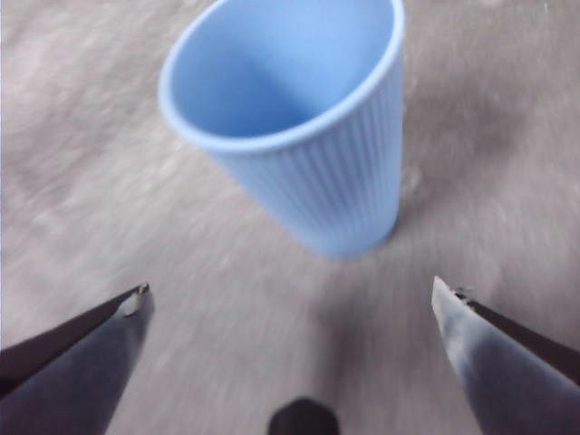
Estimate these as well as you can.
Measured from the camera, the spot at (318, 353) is 0.187 m away.
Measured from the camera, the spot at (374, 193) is 0.146 m away.
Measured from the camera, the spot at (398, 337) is 0.180 m away.
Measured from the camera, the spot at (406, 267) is 0.195 m away.
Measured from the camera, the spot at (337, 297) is 0.198 m away.
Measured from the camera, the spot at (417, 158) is 0.223 m away.
